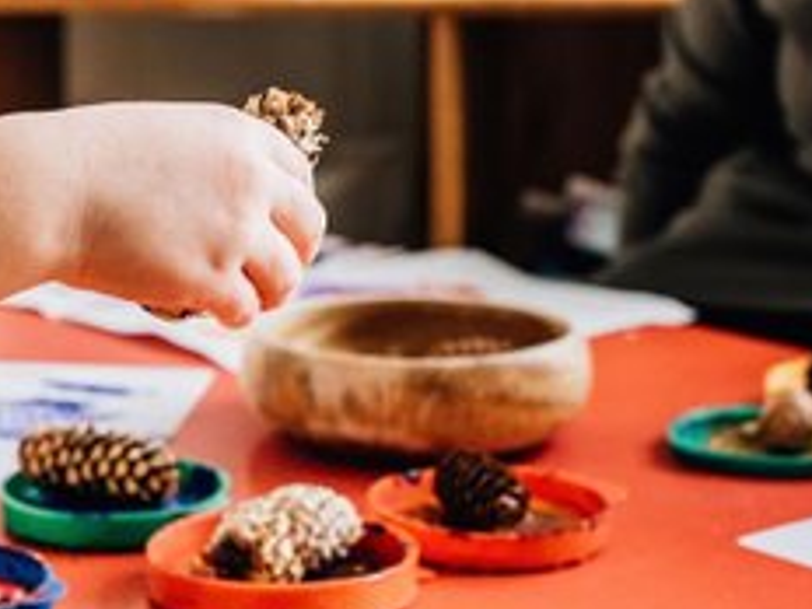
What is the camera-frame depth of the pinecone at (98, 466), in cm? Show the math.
Edges: (16, 464), (180, 471)
Physical size parallel to the image plane ~ 7.3 cm
Apparent size = sqrt((180 - 16)**2 + (471 - 464)**2) = 164 px
Focal length ~ 2200 px
Distance from the camera = focal length * physical size / apparent size = 2200 * 7.3 / 164 = 97.9 cm
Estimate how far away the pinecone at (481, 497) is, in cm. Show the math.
Edges: (431, 494), (531, 494)
Physical size parallel to the image plane ~ 4.3 cm
Apparent size = 531 - 431 = 100 px
Distance from the camera = focal length * physical size / apparent size = 2200 * 4.3 / 100 = 94.6 cm
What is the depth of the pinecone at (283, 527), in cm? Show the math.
Edges: (205, 563), (359, 509)
Physical size parallel to the image plane ~ 6.6 cm
Apparent size = sqrt((359 - 205)**2 + (563 - 509)**2) = 163 px
Distance from the camera = focal length * physical size / apparent size = 2200 * 6.6 / 163 = 89.1 cm
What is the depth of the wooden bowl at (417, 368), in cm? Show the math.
Edges: (243, 376), (593, 376)
Physical size parallel to the image plane ~ 17.2 cm
Apparent size = 593 - 243 = 350 px
Distance from the camera = focal length * physical size / apparent size = 2200 * 17.2 / 350 = 108.1 cm
